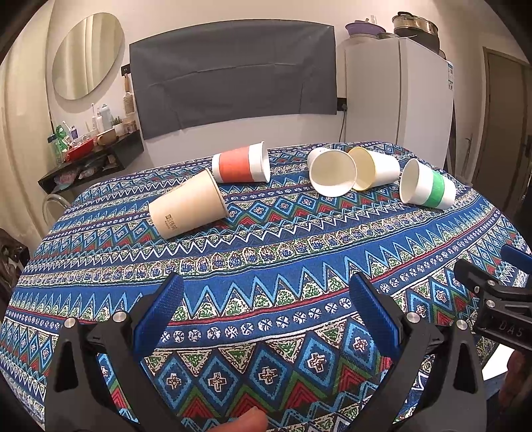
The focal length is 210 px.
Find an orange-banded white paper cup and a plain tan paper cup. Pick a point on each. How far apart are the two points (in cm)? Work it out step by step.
Orange-banded white paper cup: at (241, 163), depth: about 31.8 cm
Plain tan paper cup: at (188, 208), depth: about 21.9 cm
Gap in the image plane: about 9.0 cm
Depth gap = 31.8 - 21.9 = 9.9 cm
Total distance = sqrt(gap in the image plane^2 + depth gap^2) = sqrt(9.0^2 + 9.9^2) = 13.4 cm
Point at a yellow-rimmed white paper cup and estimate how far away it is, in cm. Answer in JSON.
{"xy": [376, 168], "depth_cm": 26.9}
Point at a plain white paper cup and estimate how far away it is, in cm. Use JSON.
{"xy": [332, 173], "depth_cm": 29.1}
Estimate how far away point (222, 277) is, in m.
0.191
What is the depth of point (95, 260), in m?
0.207
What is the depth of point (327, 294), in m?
0.167
